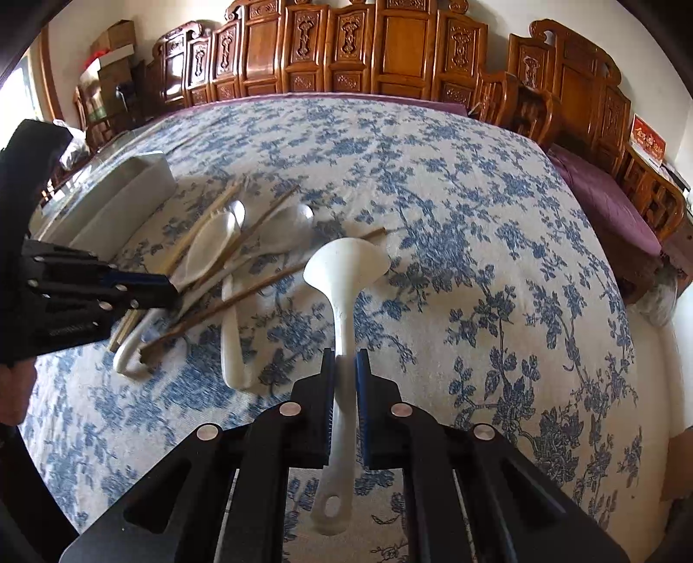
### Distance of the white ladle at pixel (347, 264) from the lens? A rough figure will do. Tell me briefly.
In this image, the depth of the white ladle at pixel (347, 264) is roughly 6 inches.

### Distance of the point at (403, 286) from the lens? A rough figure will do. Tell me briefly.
In this image, the depth of the point at (403, 286) is roughly 7 inches.

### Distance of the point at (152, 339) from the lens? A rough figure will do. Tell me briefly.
In this image, the depth of the point at (152, 339) is roughly 6 inches.

